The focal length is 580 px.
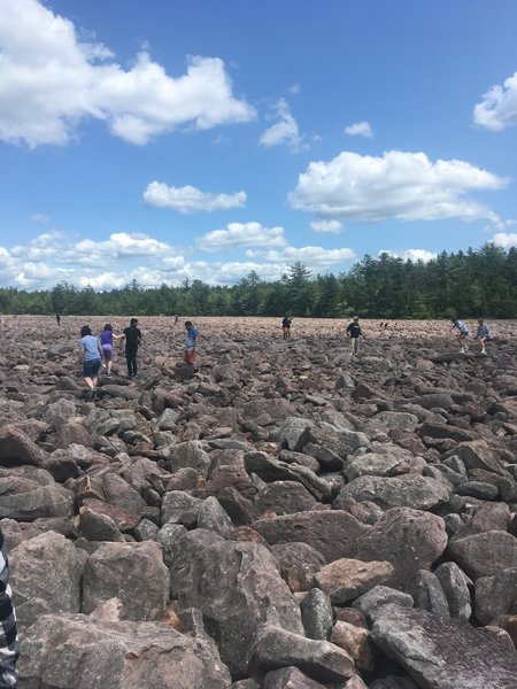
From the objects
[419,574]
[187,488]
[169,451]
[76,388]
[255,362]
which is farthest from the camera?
[255,362]

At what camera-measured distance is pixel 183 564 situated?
5.15 metres

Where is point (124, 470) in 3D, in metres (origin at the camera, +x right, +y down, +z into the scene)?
(-1.72, 1.61, 7.47)

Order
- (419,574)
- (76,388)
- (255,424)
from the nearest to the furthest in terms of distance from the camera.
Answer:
(419,574) → (255,424) → (76,388)

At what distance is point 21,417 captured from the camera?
35.1ft

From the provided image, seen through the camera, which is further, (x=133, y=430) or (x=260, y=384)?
(x=260, y=384)

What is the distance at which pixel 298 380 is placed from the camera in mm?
17578

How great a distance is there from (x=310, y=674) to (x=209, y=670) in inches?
26.5

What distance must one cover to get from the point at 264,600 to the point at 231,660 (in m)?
0.49

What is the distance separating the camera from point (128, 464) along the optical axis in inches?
305

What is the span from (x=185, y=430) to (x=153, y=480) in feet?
11.0

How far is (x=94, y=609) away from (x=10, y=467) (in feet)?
11.8

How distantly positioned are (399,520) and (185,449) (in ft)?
12.1

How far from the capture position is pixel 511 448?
429 inches

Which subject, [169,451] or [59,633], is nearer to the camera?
[59,633]

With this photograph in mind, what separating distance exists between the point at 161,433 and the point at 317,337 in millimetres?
32471

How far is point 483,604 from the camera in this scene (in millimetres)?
5020

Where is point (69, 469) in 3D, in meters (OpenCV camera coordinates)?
(-2.45, 1.61, 7.54)

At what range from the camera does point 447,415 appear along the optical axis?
12977 millimetres

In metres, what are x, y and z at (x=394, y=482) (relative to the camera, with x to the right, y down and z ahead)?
(1.68, 1.71, 7.20)

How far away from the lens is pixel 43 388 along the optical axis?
1519 cm

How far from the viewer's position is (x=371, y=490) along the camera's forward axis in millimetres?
7129
